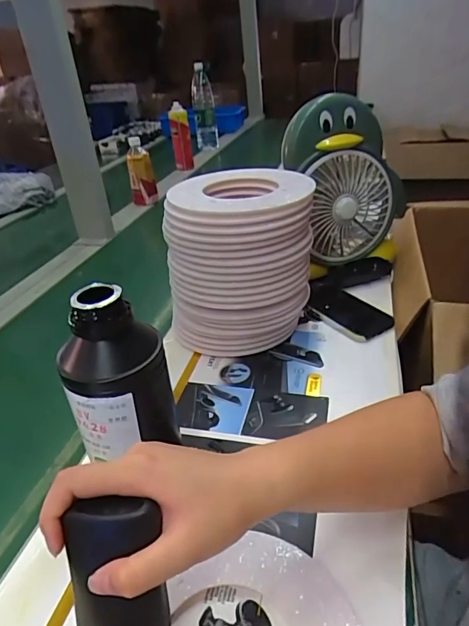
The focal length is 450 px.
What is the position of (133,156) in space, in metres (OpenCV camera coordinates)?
(-0.282, -0.438, 1.249)

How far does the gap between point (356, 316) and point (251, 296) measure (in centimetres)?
33.4

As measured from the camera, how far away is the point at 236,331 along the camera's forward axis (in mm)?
594

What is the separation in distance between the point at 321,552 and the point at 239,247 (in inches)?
12.87

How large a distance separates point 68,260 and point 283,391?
0.692m

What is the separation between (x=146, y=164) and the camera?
130.7 centimetres

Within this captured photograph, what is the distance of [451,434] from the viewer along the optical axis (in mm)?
354

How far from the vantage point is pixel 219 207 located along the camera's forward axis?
1.754ft

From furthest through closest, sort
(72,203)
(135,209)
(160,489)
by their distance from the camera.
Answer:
(135,209) → (72,203) → (160,489)

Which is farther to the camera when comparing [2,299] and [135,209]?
[135,209]

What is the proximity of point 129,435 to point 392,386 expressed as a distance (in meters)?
0.356

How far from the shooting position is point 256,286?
55.9 centimetres

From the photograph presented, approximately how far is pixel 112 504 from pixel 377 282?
63.3 cm

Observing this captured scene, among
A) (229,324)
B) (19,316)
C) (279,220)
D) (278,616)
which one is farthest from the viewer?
(19,316)

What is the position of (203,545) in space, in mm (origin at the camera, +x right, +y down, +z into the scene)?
(-17, 129, 248)

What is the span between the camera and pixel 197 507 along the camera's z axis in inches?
9.97

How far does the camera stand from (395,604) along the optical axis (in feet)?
1.138

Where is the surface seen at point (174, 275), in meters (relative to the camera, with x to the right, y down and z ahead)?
(-0.080, -0.050, 0.595)

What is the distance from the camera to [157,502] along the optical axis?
0.254 m

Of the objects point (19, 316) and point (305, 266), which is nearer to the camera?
point (305, 266)

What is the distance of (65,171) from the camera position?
1.088 meters

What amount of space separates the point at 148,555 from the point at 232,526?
51 millimetres

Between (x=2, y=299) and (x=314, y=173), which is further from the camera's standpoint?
(x=2, y=299)
